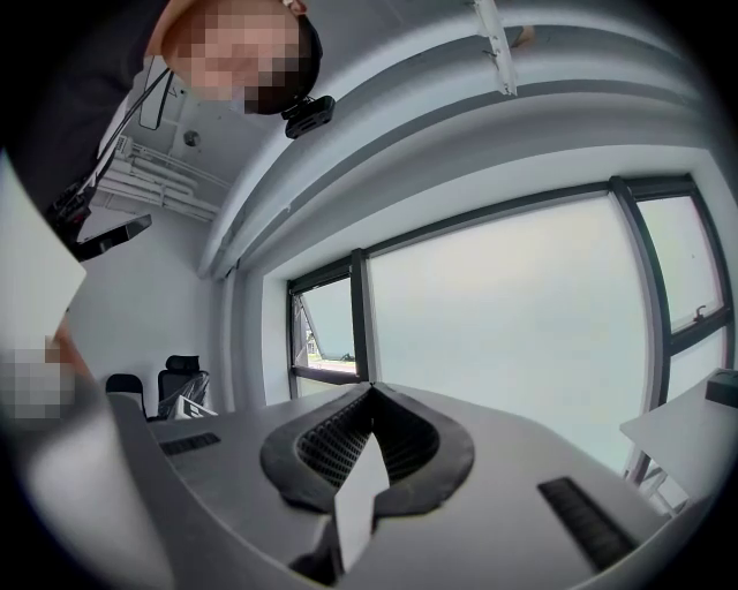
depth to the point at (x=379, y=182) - 79 cm
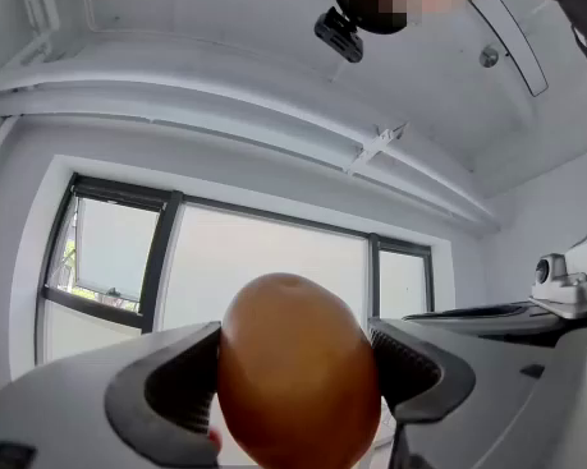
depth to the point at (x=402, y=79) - 133 cm
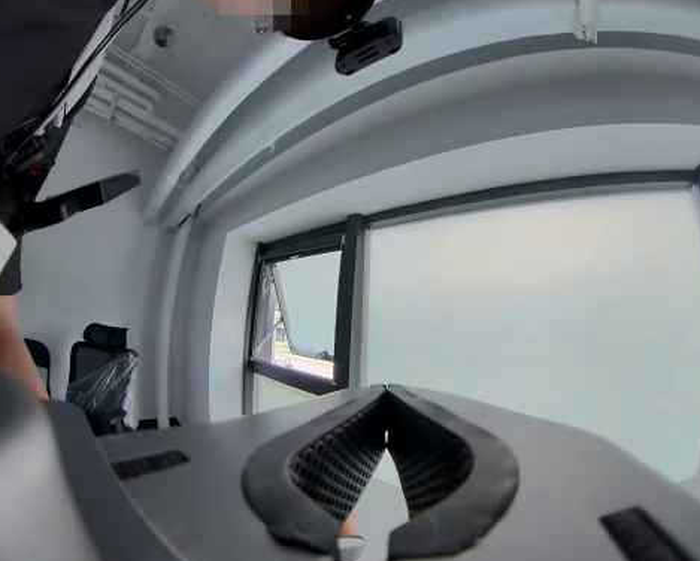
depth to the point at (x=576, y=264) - 57 cm
